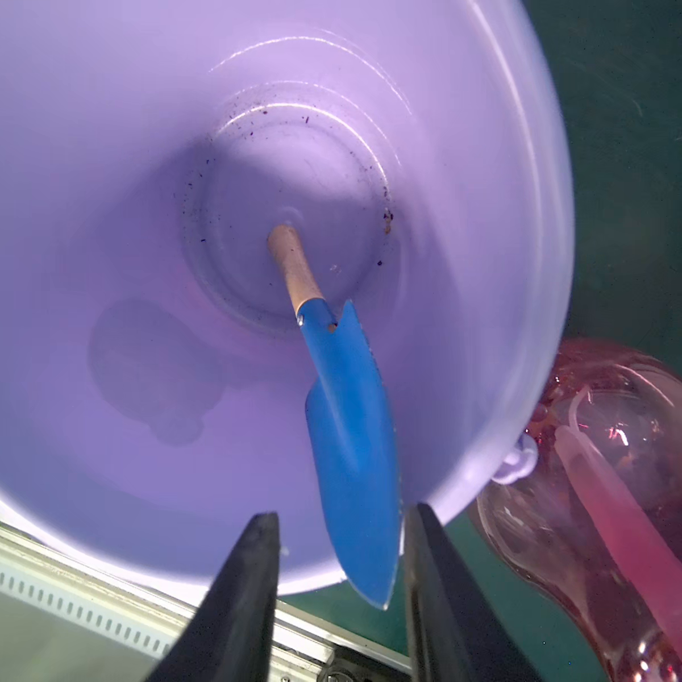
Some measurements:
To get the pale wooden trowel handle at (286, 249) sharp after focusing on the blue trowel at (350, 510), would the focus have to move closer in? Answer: no
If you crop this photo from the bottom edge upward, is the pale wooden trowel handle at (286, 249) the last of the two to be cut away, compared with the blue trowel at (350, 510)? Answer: yes
